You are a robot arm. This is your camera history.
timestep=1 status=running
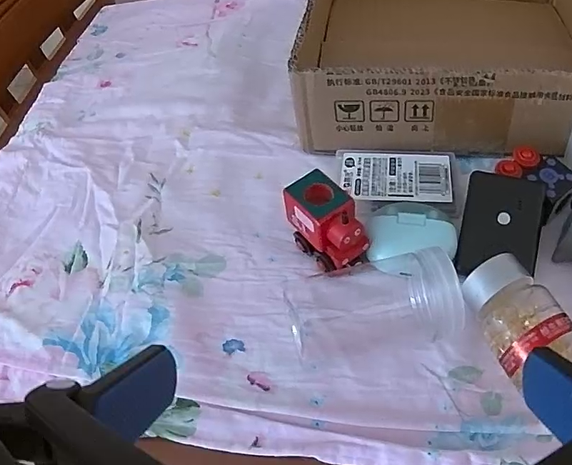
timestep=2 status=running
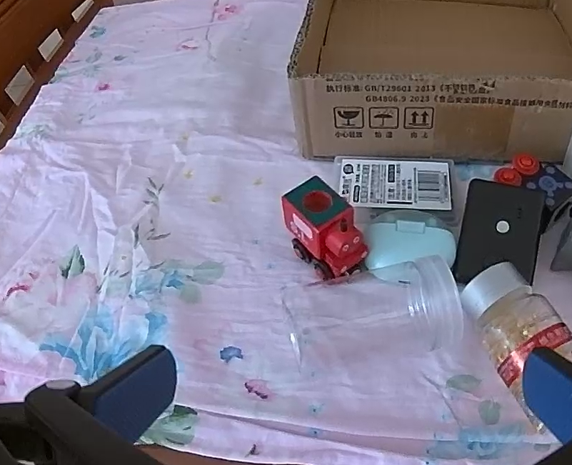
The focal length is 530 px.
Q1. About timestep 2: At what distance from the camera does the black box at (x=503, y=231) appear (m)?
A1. Approximately 0.309 meters.

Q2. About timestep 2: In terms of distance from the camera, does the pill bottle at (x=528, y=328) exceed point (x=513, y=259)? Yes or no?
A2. No.

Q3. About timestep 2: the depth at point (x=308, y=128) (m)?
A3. Approximately 0.369 meters.

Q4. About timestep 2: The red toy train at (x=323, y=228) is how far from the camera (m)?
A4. Approximately 0.298 meters.

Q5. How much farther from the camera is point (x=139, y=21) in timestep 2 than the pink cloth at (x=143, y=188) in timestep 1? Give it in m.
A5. 0.170 meters.

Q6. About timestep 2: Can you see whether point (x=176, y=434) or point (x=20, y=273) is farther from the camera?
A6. Point (x=20, y=273).

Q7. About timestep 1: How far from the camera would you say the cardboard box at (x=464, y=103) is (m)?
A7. Approximately 0.336 meters.

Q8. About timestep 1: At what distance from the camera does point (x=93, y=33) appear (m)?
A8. Approximately 0.565 meters.

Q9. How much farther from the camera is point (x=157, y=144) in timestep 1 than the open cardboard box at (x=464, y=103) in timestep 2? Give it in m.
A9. 0.089 meters.

